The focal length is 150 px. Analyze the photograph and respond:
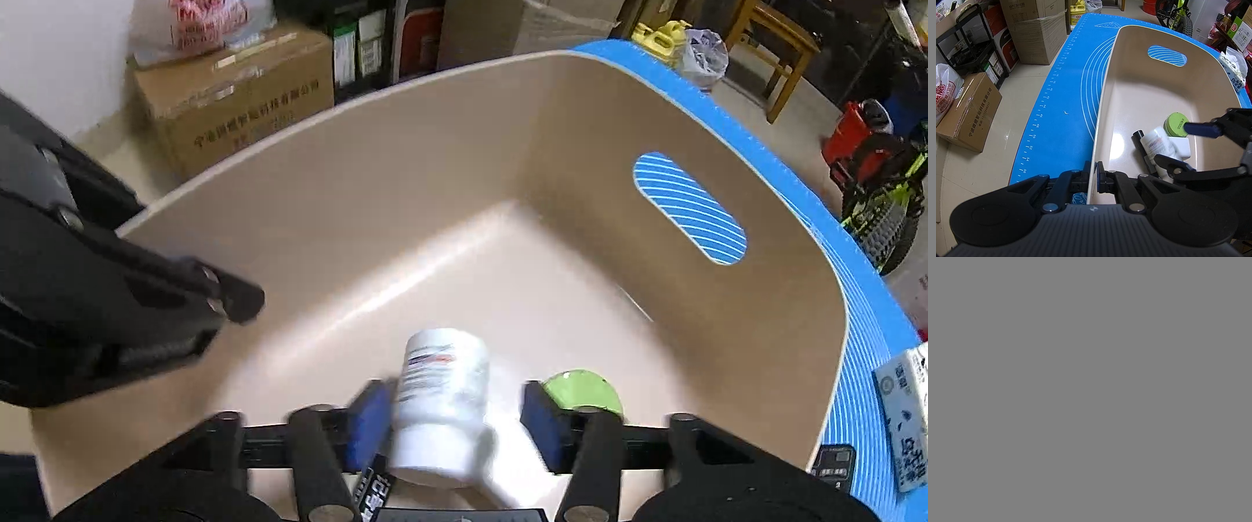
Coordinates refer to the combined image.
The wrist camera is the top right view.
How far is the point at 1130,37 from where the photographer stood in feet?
0.690

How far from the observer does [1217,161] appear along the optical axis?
183 millimetres

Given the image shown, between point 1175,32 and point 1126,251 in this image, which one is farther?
point 1175,32

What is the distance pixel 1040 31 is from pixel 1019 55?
0.303m

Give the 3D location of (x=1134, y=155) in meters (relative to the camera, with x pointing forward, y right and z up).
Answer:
(0.228, 0.063, -0.041)

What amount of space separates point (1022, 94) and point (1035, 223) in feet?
3.101

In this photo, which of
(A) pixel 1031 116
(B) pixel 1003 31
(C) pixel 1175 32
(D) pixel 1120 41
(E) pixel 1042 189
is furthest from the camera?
(B) pixel 1003 31

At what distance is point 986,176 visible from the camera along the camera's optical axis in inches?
24.23

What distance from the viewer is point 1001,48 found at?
2.376 ft

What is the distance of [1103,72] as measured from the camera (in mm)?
304

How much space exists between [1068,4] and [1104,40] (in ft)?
3.070

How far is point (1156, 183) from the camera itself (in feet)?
0.264

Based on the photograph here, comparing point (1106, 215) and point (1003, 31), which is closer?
point (1106, 215)

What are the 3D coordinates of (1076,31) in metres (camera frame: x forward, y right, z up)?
(0.380, -0.058, 0.303)

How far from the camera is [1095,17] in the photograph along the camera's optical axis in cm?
42.8

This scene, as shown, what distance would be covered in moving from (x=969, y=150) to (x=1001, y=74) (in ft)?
1.829

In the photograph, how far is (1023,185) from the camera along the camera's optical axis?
2.89 inches
